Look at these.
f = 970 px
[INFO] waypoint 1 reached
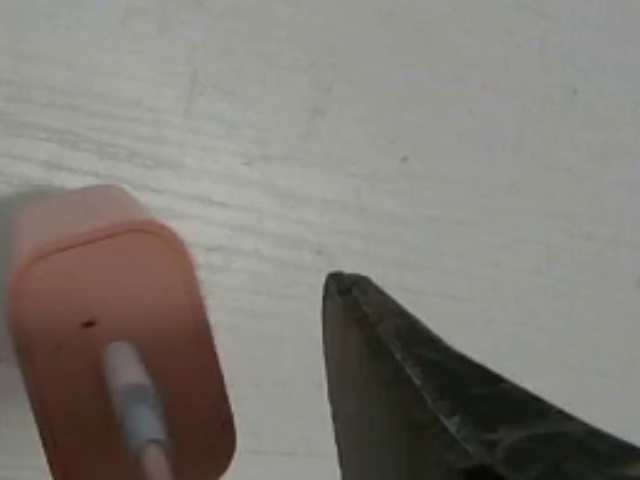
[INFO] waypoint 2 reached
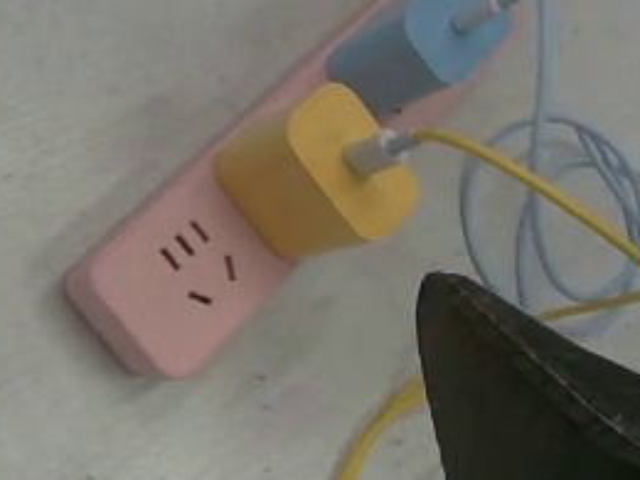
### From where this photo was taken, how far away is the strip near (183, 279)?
around 27.8cm

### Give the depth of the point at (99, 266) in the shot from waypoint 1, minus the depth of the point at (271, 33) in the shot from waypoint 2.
-21.4cm

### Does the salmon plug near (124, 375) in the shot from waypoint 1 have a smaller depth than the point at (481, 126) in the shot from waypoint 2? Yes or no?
yes

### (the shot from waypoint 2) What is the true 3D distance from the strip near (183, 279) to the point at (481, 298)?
around 15.7cm

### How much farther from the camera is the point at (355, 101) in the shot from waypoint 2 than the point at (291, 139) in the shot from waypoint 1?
5.2cm

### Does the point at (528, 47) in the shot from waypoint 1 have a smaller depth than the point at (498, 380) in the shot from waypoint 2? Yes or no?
no

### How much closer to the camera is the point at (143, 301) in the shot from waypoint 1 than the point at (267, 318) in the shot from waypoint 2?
19.0cm

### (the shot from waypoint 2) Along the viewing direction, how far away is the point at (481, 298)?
around 13.3cm

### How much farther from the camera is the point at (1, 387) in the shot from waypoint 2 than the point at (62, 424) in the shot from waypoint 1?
14.1cm

